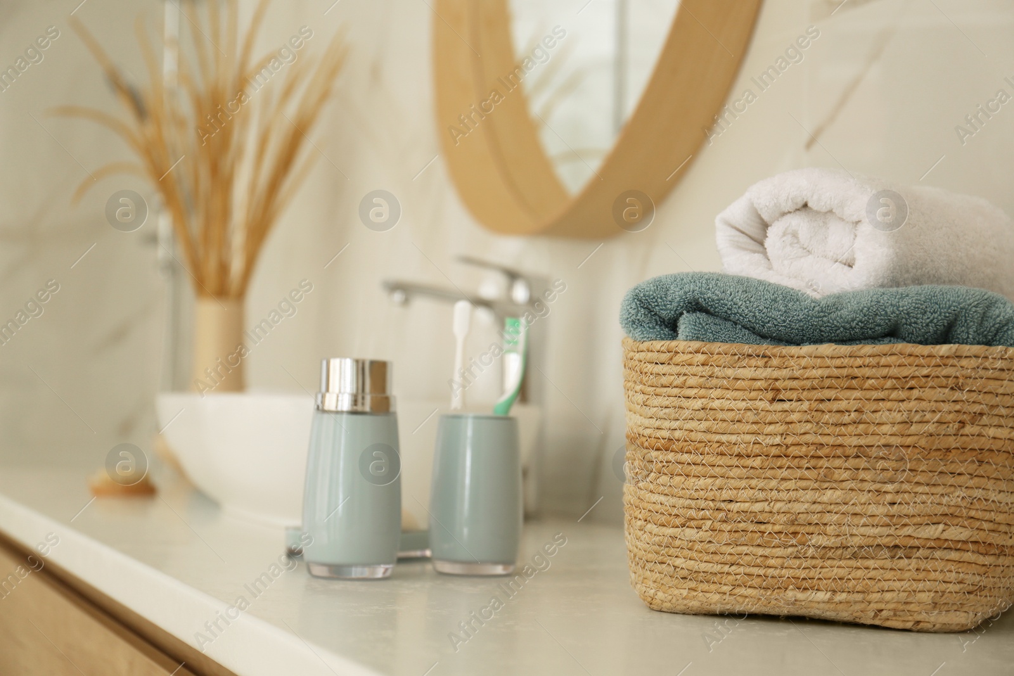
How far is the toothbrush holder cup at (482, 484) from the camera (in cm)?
67.2
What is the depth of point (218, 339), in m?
1.519
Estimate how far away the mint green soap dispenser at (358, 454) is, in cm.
63.9
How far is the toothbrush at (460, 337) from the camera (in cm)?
85.6
